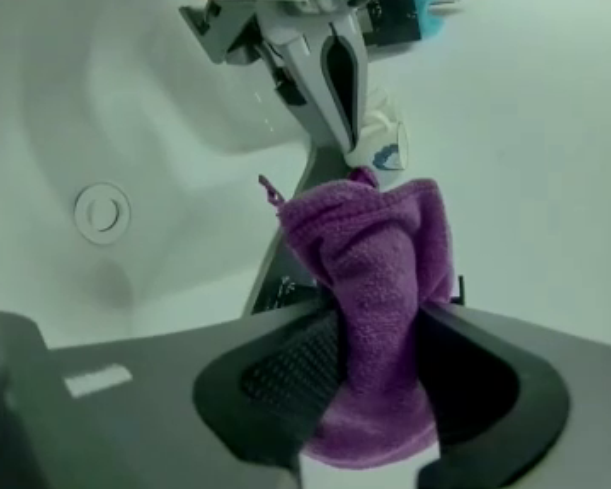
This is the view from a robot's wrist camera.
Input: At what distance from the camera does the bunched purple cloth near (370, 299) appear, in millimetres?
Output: 95 mm
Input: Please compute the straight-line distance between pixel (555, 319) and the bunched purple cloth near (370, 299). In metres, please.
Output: 0.253 m
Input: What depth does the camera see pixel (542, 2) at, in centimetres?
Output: 48.7 cm
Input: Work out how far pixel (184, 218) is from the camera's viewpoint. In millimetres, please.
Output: 302 mm
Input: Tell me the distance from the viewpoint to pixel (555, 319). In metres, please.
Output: 0.191 m
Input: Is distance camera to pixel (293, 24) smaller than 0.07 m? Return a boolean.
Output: False
